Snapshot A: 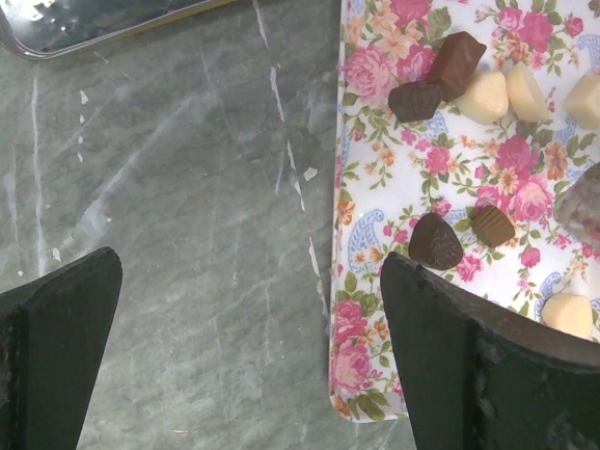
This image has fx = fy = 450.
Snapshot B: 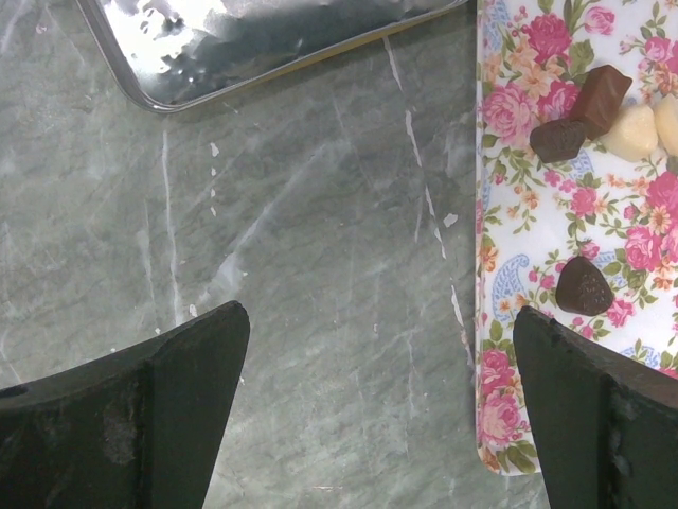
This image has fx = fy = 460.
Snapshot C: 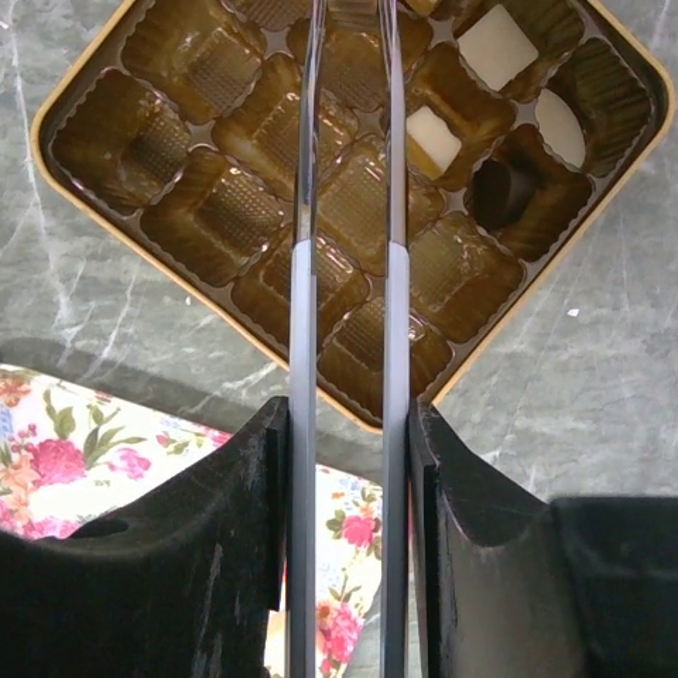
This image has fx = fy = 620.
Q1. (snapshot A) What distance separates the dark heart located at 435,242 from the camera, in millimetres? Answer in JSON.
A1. {"answer_mm": 269}

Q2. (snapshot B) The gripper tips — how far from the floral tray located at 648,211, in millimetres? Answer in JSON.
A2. {"answer_mm": 212}

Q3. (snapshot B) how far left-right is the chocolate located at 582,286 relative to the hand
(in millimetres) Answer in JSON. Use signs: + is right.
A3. {"right_mm": 112}

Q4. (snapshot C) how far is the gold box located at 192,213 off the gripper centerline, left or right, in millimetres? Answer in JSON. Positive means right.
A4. {"right_mm": -77}

